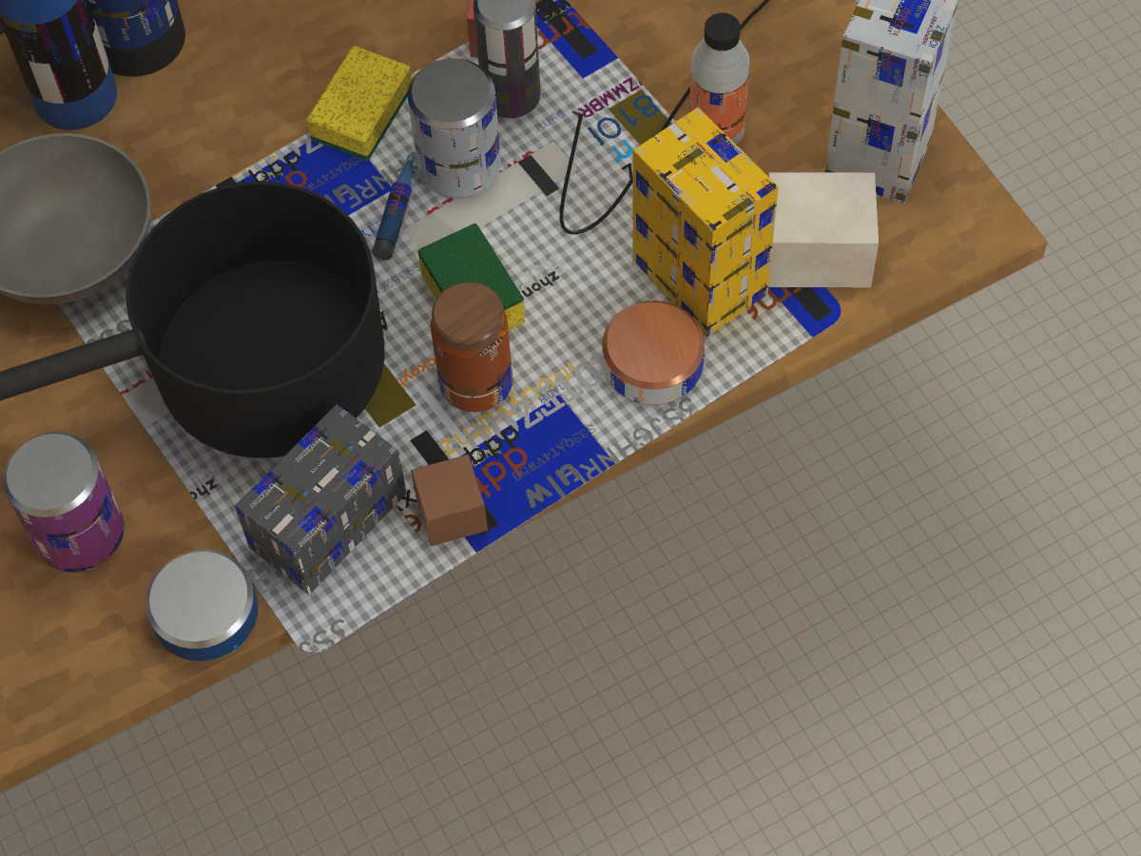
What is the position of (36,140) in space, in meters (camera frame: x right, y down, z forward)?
(-0.463, -0.250, 1.949)

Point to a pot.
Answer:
[244, 319]

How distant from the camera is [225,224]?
188.5cm

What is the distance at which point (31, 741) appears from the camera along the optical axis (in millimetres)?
1743

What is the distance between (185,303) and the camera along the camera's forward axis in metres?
1.923

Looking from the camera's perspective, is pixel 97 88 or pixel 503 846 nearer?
pixel 97 88

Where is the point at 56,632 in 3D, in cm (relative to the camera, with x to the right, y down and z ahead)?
(-40.9, 16.2, 178.7)

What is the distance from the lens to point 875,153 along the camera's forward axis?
1.915 metres

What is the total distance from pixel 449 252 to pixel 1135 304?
1.038 m

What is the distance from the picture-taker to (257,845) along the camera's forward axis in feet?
7.623

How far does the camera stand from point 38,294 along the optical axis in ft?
6.144

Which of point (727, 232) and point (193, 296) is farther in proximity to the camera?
point (193, 296)

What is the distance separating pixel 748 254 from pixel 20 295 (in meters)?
0.606

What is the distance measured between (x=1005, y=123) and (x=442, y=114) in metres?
1.069

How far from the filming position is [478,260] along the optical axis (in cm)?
189.4

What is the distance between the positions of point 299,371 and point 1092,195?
1.185m

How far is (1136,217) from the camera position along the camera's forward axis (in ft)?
8.739
